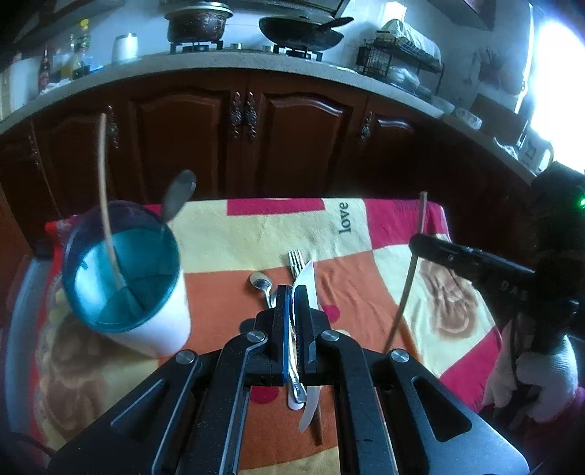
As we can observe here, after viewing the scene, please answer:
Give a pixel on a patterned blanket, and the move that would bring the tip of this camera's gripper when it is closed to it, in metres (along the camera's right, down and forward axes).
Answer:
[234, 234], offset (-0.080, -0.042, 0.197)

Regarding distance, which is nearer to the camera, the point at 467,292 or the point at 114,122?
the point at 467,292

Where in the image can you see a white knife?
(309, 277)

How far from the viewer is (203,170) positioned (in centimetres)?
67.9

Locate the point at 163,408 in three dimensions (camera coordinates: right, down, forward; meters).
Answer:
(-0.034, 0.046, 0.042)

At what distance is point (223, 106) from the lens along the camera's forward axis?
0.548 metres

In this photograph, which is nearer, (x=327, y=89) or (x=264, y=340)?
(x=264, y=340)

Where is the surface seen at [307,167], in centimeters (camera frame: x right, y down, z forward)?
(6.5, -25.4, 77.3)

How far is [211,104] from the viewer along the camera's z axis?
0.533 m

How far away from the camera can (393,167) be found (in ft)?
2.793

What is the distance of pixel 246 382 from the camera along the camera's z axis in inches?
2.60

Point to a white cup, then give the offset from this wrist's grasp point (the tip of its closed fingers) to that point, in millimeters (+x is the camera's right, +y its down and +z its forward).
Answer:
(153, 329), offset (-108, 37, 16)

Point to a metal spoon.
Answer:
[179, 193]

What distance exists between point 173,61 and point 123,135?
272mm

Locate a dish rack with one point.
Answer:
(402,58)

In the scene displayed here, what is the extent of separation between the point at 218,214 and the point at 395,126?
2.469 feet

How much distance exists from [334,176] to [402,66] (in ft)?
2.654

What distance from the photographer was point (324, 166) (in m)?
0.785

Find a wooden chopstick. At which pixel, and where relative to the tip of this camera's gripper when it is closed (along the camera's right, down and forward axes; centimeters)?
[104,205], offset (-17.4, -6.7, 2.7)

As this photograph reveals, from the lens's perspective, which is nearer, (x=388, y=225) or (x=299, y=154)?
(x=388, y=225)

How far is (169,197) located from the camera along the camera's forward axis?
7.10 inches

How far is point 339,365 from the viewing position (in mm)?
67

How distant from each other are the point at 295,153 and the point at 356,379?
74.0 centimetres
